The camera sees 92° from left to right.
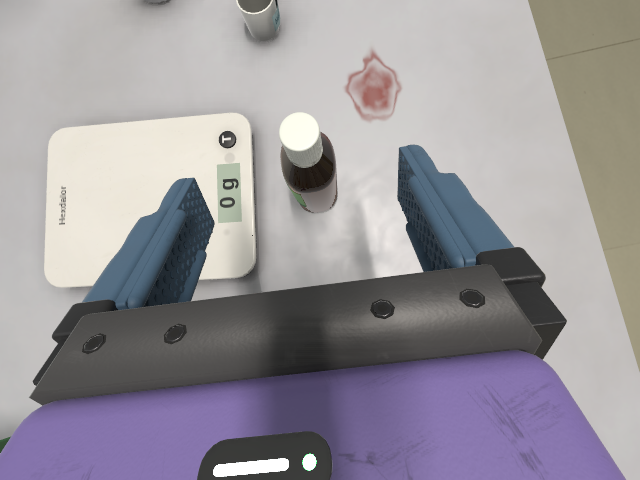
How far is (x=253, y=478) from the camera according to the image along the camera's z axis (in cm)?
4.2

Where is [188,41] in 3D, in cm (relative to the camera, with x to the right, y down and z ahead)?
(-14.8, -22.4, 34.8)

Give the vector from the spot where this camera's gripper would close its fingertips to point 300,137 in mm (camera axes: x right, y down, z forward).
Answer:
(-2, -36, 33)

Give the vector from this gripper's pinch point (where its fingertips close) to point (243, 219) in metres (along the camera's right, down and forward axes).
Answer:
(-0.066, 0.005, 0.154)

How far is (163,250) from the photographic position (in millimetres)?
106

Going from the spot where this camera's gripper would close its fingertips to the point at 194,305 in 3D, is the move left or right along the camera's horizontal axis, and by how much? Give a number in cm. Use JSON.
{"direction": "left", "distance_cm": 1.9}

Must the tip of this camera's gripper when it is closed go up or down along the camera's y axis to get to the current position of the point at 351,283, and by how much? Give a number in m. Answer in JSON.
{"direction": "down", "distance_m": 0.035}

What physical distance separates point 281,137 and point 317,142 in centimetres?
2.2

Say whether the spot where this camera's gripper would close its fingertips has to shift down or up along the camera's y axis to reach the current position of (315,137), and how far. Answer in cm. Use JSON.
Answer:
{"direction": "up", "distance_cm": 3.5}

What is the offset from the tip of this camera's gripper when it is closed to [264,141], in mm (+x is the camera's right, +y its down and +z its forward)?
(-50, -80, 179)

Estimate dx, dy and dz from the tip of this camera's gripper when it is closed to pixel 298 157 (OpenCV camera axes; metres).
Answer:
(-0.004, -0.026, 0.042)

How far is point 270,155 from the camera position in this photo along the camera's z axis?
12.92 inches

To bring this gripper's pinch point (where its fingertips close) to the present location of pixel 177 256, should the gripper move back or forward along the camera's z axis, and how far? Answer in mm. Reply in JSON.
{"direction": "back", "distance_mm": 32}

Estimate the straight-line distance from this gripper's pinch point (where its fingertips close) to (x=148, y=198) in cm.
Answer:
23.2

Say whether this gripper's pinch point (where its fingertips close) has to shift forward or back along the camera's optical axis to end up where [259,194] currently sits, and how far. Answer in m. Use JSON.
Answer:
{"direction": "forward", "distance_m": 0.174}

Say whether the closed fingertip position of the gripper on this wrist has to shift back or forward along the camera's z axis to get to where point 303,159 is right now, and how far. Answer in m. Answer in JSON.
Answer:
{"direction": "forward", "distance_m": 0.046}

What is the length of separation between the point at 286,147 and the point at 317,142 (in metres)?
0.019

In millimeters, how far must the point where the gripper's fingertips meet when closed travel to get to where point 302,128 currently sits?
53

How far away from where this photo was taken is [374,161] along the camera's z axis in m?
0.320

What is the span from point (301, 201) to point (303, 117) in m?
0.092
